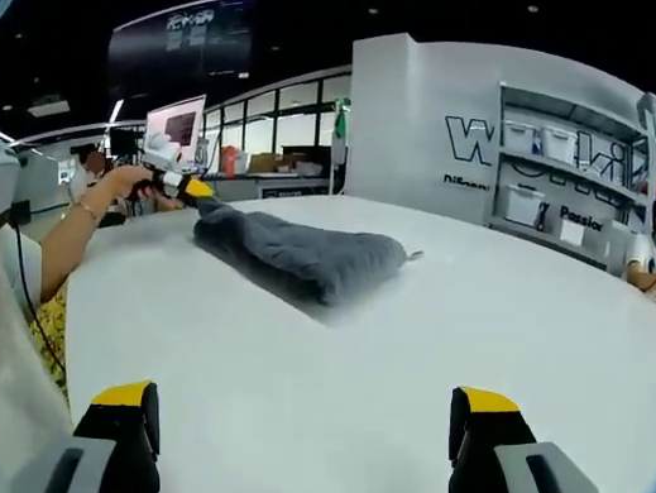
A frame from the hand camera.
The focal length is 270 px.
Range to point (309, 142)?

399.4 centimeters, roughly.

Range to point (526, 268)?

47.4 centimeters, roughly.

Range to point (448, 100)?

217.4 centimeters, roughly.

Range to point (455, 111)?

216.0 centimeters, roughly.

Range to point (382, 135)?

268.1 centimeters, roughly.

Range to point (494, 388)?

16.3 centimeters, roughly.

